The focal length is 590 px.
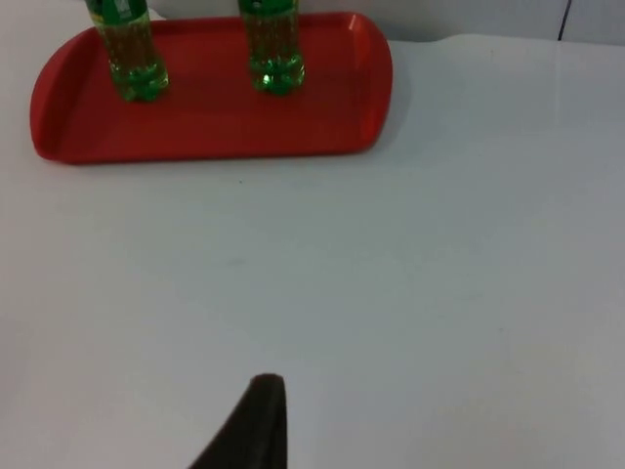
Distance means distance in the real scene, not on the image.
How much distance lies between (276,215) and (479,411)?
0.25m

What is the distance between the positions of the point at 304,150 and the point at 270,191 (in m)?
0.06

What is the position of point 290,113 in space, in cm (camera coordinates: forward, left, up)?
(64.1, 2.2, 14.9)

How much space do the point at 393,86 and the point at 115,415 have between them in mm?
451

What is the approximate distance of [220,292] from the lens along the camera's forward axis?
1.615 feet

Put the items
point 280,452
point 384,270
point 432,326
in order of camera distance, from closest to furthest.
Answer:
point 280,452, point 432,326, point 384,270

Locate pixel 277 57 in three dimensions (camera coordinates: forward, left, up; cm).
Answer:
(63.7, 3.6, 20.7)

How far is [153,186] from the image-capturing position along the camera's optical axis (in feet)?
1.91

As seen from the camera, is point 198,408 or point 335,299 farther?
point 335,299

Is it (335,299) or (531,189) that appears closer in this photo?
(335,299)

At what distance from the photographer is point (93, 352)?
0.46m

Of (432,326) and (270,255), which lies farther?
(270,255)

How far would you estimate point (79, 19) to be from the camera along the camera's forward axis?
80.0 cm

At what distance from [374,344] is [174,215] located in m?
0.23

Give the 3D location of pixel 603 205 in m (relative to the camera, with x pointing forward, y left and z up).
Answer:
(0.535, -0.260, 0.041)

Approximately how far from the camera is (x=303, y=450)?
1.320 ft

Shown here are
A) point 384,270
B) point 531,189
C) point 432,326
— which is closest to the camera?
point 432,326

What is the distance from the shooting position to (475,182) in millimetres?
563

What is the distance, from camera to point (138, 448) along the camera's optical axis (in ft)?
1.34

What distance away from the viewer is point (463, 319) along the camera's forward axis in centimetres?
46.4

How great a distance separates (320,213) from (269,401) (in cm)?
45.0

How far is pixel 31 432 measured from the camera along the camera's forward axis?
0.42m

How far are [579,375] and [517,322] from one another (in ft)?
0.19
